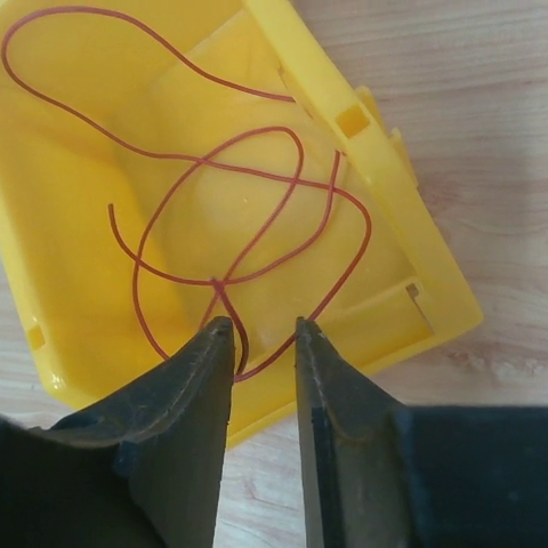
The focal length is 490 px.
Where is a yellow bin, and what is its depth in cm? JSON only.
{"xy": [420, 244], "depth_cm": 12.7}
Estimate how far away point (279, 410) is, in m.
0.16
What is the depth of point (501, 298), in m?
0.17
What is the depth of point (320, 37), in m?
0.21
